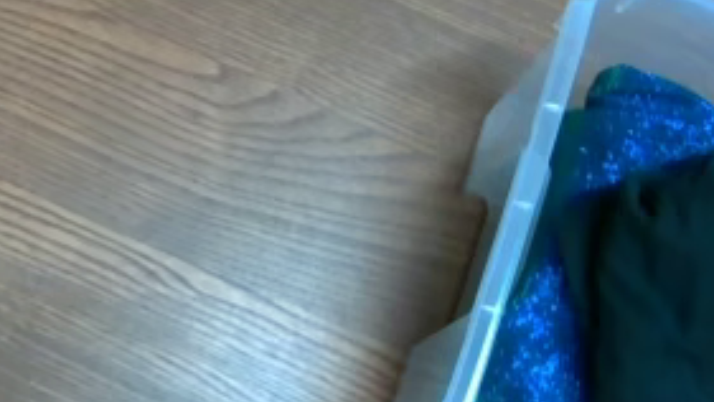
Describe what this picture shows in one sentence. A clear plastic bin holding sparkly blue and dark fabric sits on a brown wood-grain surface.
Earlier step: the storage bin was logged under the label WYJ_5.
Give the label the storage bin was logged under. WYJ_5
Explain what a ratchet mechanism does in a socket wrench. It lets the handle swing back freely while turning the fastener in only one direction.
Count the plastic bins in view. One
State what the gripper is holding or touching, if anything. No gripper is visible
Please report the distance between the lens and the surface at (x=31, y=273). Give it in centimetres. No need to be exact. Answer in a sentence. The estimated depth of the surface at (x=31, y=273) from the camera is 44 centimetres.
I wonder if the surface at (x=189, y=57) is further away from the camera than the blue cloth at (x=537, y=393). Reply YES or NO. YES
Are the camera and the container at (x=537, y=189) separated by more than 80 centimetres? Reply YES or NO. NO
